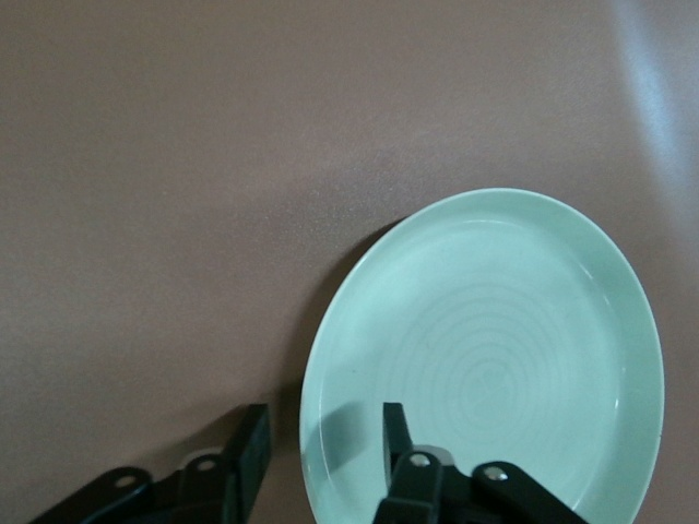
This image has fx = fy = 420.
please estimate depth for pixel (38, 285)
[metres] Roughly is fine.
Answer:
0.14 metres
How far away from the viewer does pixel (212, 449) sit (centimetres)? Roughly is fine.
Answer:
15 centimetres
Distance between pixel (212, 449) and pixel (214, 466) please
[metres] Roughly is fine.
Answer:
0.04 metres
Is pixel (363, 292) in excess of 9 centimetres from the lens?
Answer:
yes
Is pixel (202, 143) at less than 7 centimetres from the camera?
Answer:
no
